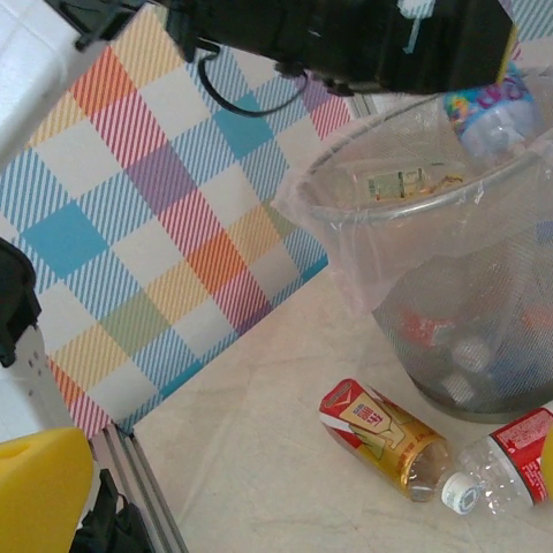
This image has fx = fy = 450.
### Does aligning the hand with the label at [384, 434] involve moving right? (yes/no)
yes

### how far is the label at [384, 434] in front of gripper along the direction its pointing
Roughly is fine.
around 26cm

